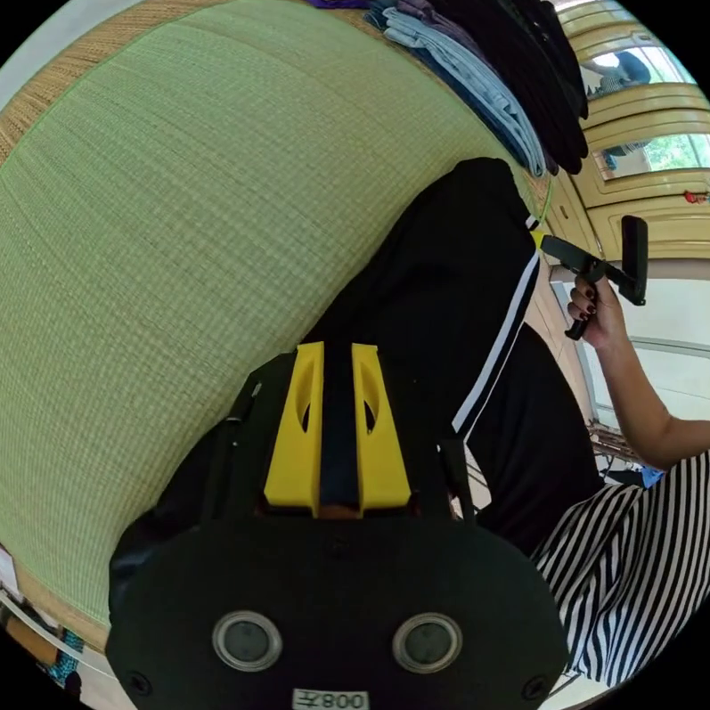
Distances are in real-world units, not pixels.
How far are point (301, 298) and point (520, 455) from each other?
1.377ft

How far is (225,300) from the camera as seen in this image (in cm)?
22.6

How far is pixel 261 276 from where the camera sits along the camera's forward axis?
0.238m

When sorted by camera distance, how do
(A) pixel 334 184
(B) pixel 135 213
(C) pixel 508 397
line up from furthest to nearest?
(C) pixel 508 397 > (A) pixel 334 184 > (B) pixel 135 213

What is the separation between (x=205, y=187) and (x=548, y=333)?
2.427m

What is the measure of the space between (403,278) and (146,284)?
0.872 ft

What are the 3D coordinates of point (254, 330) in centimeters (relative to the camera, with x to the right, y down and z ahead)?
(-10.2, -2.5, 24.0)

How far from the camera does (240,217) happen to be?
0.726 ft

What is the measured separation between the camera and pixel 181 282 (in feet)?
0.677

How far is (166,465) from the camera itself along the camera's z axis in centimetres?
21.2

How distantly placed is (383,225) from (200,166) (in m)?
0.226

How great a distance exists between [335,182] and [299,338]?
7.47 inches

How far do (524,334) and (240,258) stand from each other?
421mm

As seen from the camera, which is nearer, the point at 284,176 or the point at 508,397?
the point at 284,176

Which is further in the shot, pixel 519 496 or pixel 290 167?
pixel 519 496

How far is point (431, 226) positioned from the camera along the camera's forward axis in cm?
26.0

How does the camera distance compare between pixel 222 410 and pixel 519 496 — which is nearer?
pixel 222 410

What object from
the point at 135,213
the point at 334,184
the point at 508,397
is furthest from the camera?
the point at 508,397

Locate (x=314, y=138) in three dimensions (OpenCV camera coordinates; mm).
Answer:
(-45, -267, 238)

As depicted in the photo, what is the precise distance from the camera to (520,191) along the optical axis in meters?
0.388

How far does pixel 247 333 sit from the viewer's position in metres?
0.238

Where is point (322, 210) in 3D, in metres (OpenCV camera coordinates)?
(-0.034, -0.162, 0.254)

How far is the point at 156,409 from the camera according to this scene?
20.6 cm
